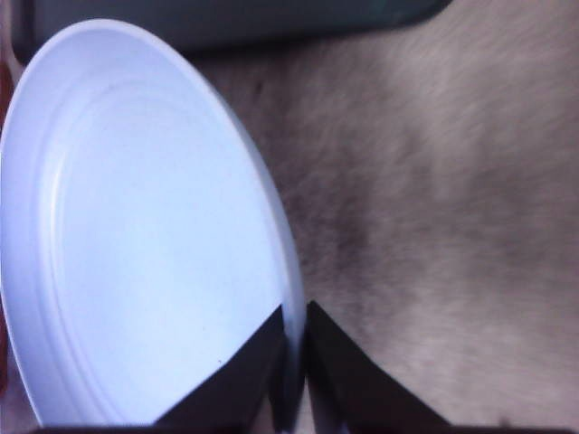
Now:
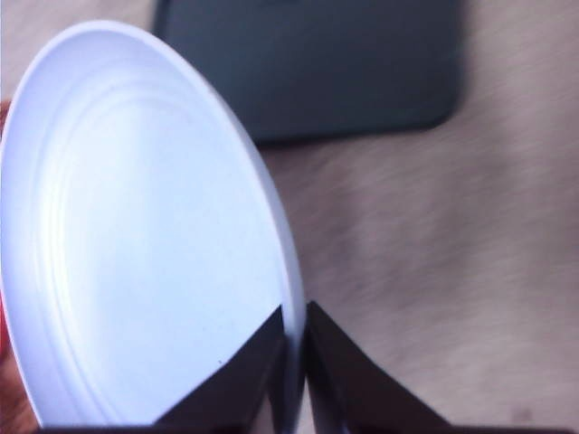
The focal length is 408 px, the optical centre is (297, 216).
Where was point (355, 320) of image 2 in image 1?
hidden
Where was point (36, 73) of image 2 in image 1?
moved
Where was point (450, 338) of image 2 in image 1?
[419, 329]
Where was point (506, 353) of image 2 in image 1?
[490, 350]
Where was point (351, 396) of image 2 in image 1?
on the gripper
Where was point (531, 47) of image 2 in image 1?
out of view
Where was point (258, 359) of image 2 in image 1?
on the gripper
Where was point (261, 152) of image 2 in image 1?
hidden
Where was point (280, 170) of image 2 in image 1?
hidden
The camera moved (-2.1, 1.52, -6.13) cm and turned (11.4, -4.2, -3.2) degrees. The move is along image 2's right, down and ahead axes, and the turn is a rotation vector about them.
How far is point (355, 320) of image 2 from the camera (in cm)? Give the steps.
In image 1: hidden, so can't triangulate
Depth ~ 22.6 cm
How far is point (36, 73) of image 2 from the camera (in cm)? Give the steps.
In image 1: it moved, so can't triangulate
Depth ~ 16.5 cm
